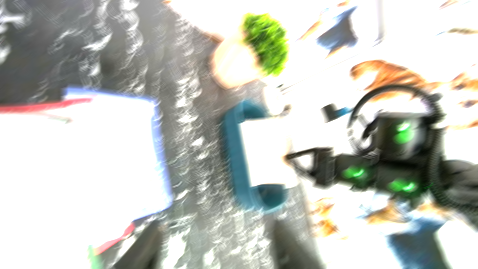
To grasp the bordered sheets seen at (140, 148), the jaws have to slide left.
